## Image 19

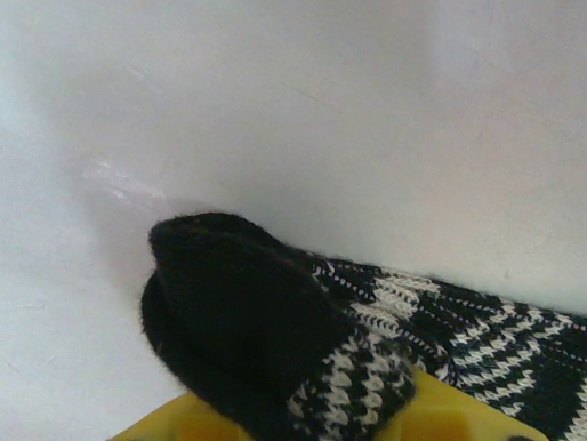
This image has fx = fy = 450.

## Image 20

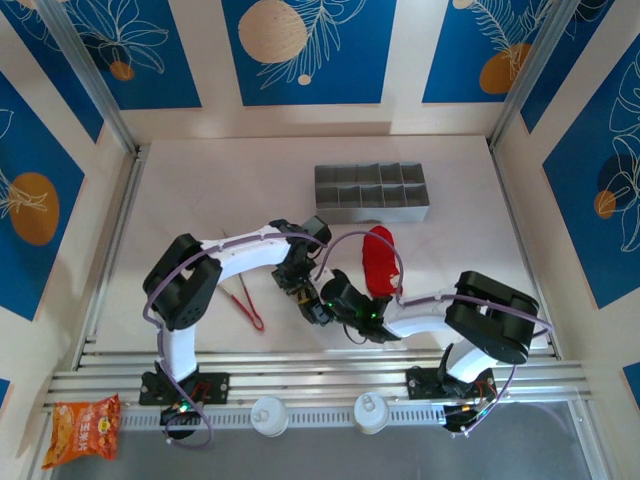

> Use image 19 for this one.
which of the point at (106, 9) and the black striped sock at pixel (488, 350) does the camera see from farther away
the black striped sock at pixel (488, 350)
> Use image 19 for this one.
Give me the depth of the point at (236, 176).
7.7 centimeters
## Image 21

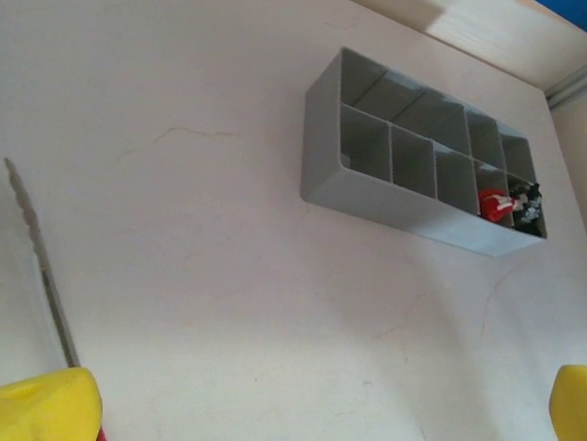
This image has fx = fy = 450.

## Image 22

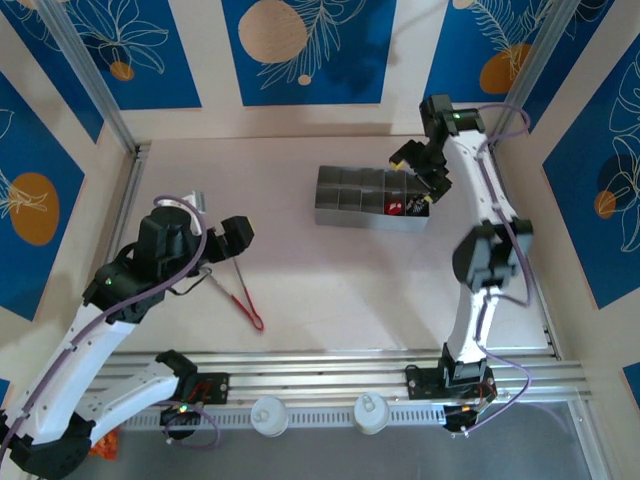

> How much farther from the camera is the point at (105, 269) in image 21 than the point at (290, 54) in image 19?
29.4 centimeters
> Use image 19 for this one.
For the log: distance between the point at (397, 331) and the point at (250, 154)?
4.4 centimeters
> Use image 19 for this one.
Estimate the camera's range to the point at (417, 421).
7.0 centimeters
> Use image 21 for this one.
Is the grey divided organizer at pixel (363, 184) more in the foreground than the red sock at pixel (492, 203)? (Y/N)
Y
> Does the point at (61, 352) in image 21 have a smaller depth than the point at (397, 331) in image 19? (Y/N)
N
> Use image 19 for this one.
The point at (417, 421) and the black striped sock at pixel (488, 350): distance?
2.9 centimeters
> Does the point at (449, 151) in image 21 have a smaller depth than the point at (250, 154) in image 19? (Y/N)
N
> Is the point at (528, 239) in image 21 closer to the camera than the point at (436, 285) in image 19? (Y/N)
N
